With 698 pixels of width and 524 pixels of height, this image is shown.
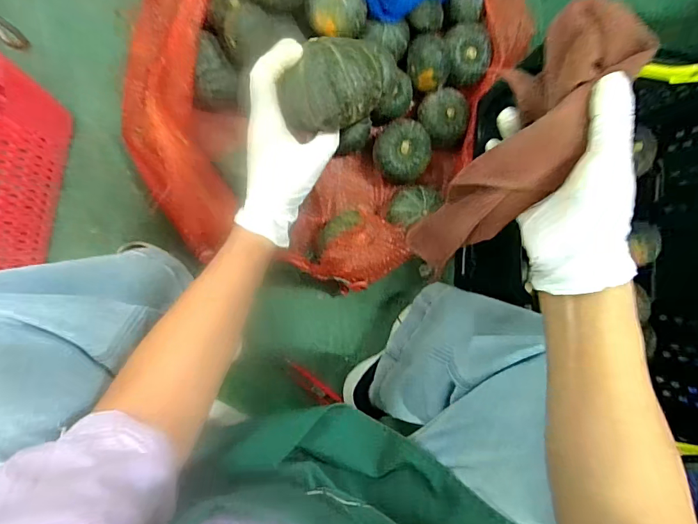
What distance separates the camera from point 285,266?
0.773 meters

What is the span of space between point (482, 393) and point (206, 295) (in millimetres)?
284

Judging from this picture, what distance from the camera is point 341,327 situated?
78.8cm

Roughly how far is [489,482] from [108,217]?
28.89 inches

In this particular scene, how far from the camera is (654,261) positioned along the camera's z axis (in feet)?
2.506

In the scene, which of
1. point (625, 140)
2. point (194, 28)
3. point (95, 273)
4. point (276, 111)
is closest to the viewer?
point (625, 140)

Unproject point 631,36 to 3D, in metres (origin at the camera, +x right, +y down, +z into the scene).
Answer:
(0.181, -0.145, 0.255)

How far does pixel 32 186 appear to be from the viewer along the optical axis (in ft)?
2.101

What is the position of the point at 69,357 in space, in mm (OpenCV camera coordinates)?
(-230, 78, 337)

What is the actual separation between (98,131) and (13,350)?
564mm

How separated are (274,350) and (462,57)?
2.135 ft

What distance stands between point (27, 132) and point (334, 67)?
0.547 metres

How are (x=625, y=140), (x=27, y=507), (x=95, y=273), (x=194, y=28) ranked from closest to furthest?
(x=27, y=507) → (x=625, y=140) → (x=95, y=273) → (x=194, y=28)

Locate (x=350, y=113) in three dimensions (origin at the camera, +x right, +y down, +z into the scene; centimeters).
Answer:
(0.1, -12.8, 34.8)

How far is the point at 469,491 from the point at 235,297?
0.281 meters

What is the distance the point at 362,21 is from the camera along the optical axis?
68.2cm

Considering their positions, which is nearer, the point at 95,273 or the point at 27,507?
the point at 27,507

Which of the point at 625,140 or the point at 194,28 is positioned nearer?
the point at 625,140

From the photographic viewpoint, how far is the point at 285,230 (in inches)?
14.93

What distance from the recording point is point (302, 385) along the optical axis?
0.766m

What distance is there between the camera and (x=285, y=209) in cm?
37.0

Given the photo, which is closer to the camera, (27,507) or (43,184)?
(27,507)

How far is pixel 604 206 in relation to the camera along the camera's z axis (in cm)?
26.1
